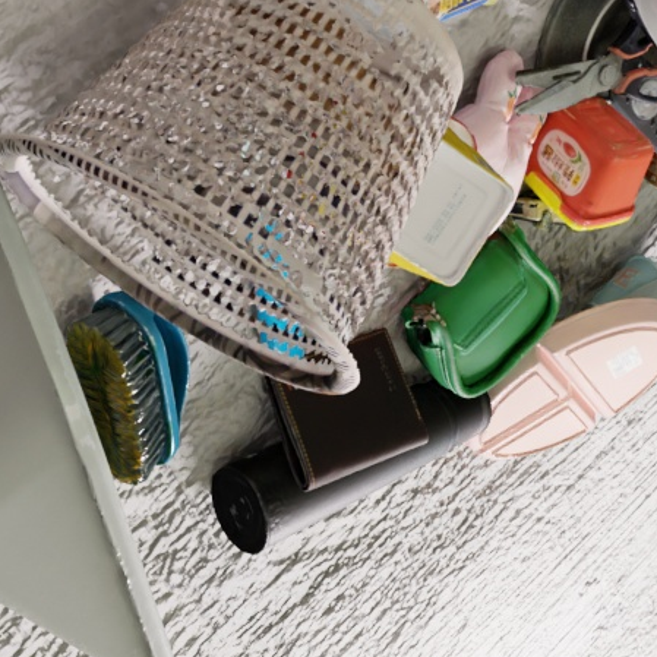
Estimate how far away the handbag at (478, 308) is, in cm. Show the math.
Opposite edges: (424, 368), (549, 269)
Actual size across the line of sight ~ 12.9 cm
Size in the image = sqrt((549 - 424)**2 + (368 - 269)**2) = 159 px
Focal length ~ 1340 px
Distance from the camera = focal length * actual size / size in the image = 1340 * 12.9 / 159 = 108.7 cm
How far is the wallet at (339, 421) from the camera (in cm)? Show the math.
Opposite edges: (284, 438), (410, 386)
Actual size across the line of sight ~ 10.3 cm
Size in the image = sqrt((410 - 284)**2 + (438 - 386)**2) = 136 px
Distance from the camera = focal length * actual size / size in the image = 1340 * 10.3 / 136 = 101.5 cm
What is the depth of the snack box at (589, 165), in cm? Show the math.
Opposite edges: (589, 99), (589, 231)
Actual size across the line of sight ~ 10.6 cm
Size in the image = 231 - 99 = 132 px
Distance from the camera = focal length * actual size / size in the image = 1340 * 10.6 / 132 = 107.6 cm
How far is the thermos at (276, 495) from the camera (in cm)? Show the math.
Opposite edges: (222, 531), (484, 395)
Actual size across the line of sight ~ 23.4 cm
Size in the image = sqrt((484 - 222)**2 + (531 - 395)**2) = 295 px
Distance from the camera = focal length * actual size / size in the image = 1340 * 23.4 / 295 = 106.3 cm
